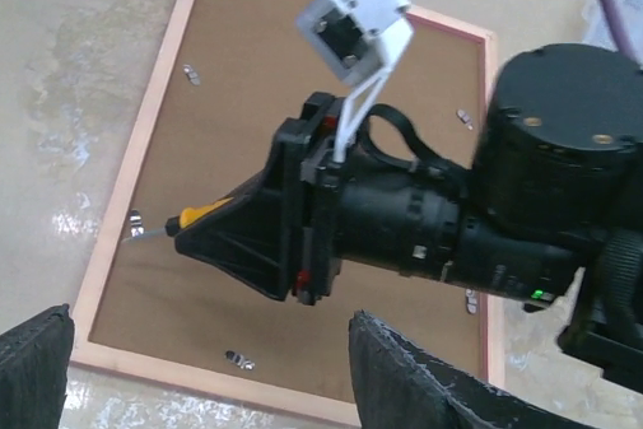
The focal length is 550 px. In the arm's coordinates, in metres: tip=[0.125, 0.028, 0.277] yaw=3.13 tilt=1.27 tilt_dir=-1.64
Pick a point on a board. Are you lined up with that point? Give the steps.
Board: at (163, 313)
Going straight down, the gripper lands at: (157, 415)
Error right in the picture ≈ -0.001 m
Error up in the picture ≈ 0.071 m
Picture right, in the arm's axes = (cos(yaw), sin(yaw)) = (cos(3.13), sin(3.13)) = (-1.000, 0.012)
Picture up, in the arm's axes = (-sin(yaw), cos(yaw)) = (-0.012, -1.000)
Move = error right * picture right + error up * picture up = -0.001 * (-1.000, 0.012) + 0.071 * (-0.012, -1.000) = (0.000, -0.071) m
Goal = tip + move = (0.125, 0.028) + (0.000, -0.071) = (0.125, -0.043) m
Length of the move = sqrt(0.000^2 + (-0.071)^2) = 0.071 m
Lined up (within 0.02 m)? 0.071 >= 0.02, so no
